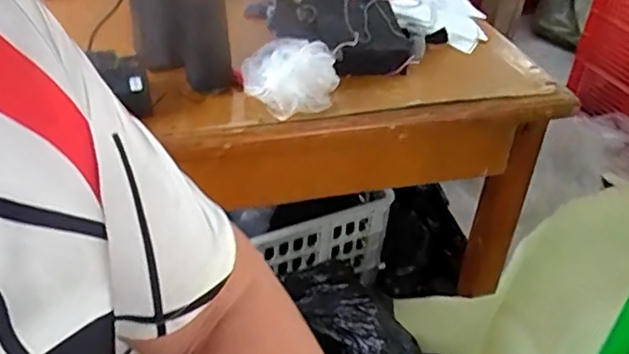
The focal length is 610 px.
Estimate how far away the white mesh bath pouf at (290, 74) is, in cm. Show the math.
Opposite edges: (243, 79), (340, 79)
Actual span ≈ 10.4 cm
Span in pixels = 340 − 243 = 97 px
Distance from the camera = focal length × actual span ÷ span in pixels = 610 × 10.4 ÷ 97 = 65.4 cm
